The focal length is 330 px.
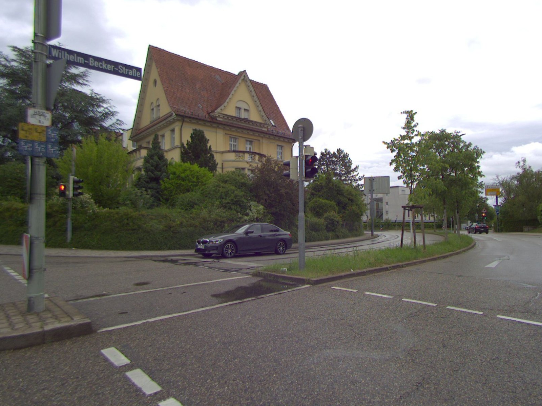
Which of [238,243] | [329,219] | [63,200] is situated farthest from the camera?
[329,219]

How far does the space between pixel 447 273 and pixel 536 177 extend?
166ft

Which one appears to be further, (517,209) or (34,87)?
(517,209)

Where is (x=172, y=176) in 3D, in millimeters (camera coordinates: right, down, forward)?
(-6766, -1758, 23342)

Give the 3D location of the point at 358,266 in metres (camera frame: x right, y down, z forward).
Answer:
(2.19, 1.53, 8.22)

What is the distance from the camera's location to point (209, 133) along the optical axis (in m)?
31.5

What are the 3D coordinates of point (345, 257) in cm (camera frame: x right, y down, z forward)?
(188, 133, 832)

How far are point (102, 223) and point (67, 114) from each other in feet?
63.5

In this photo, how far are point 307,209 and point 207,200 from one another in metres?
13.6

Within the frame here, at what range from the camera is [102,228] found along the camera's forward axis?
50.8 feet

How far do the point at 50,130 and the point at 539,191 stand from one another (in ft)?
182

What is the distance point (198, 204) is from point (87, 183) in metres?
6.15

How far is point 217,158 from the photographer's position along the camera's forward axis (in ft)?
105

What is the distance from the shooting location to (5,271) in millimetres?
8029

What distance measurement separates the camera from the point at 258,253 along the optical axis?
13.2 m

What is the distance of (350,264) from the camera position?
26.9 feet

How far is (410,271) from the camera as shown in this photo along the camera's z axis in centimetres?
811

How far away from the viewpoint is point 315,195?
118 ft

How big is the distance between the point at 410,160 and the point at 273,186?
12.3 m

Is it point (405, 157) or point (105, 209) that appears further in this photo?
point (105, 209)

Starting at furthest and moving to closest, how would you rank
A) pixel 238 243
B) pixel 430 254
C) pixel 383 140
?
pixel 238 243 → pixel 383 140 → pixel 430 254

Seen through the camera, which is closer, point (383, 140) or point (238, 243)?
point (383, 140)

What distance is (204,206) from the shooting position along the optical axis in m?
20.9
